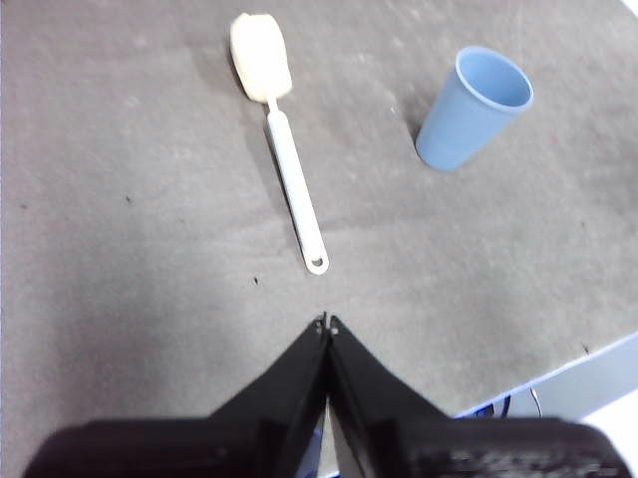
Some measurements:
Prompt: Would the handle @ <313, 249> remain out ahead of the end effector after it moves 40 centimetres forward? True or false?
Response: False

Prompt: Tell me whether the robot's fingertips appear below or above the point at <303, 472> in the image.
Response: Above

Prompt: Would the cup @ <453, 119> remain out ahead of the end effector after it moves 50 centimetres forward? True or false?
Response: False

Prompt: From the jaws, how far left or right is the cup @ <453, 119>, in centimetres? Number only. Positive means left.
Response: -12.2

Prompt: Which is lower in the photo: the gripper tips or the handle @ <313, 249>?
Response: The gripper tips

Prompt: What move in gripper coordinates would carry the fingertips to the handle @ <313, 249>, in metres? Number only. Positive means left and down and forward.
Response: [+0.011, +0.070, +0.241]

